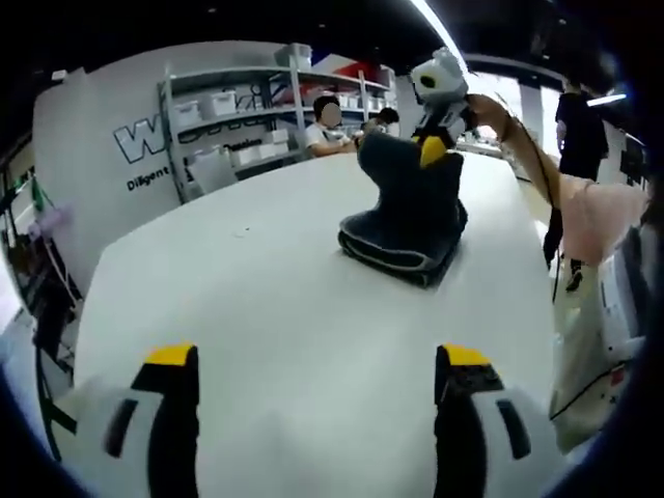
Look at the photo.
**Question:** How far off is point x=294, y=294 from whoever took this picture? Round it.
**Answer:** Its depth is about 28 centimetres.

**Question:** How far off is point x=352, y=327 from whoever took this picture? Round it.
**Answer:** Its depth is about 23 centimetres.

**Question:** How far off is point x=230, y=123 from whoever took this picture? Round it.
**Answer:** Its depth is about 223 centimetres.

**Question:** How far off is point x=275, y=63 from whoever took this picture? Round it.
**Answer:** Its depth is about 226 centimetres.

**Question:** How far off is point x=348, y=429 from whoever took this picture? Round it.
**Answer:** Its depth is about 13 centimetres.

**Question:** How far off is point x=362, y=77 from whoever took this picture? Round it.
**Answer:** Its depth is about 294 centimetres.

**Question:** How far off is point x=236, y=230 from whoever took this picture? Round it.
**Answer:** About 47 centimetres from the camera.

